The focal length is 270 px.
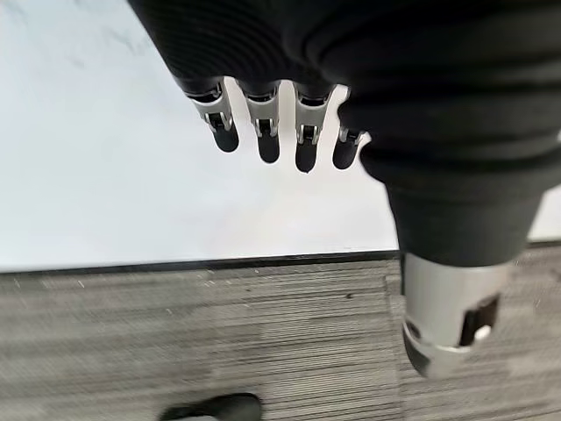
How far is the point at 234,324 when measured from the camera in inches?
21.49

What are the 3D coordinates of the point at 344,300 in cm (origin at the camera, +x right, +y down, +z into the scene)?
(12.1, 16.0, 58.3)

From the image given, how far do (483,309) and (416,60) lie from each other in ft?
0.174

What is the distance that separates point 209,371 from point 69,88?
502 mm

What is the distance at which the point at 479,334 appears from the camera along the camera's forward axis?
66 millimetres

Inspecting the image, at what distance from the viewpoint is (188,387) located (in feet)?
1.665

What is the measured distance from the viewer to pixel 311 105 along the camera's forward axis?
0.470 feet

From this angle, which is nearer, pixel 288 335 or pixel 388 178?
pixel 388 178

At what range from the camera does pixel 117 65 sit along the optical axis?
15.9cm

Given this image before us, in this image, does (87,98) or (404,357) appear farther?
(404,357)

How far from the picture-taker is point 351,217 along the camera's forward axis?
1.352ft

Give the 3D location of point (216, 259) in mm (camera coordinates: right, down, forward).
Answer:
(-132, 64, 518)

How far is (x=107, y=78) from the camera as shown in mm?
165

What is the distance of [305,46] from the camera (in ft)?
0.190

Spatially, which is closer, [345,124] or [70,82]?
[345,124]

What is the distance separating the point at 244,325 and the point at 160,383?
0.178m

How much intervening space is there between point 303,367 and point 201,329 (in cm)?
21.4
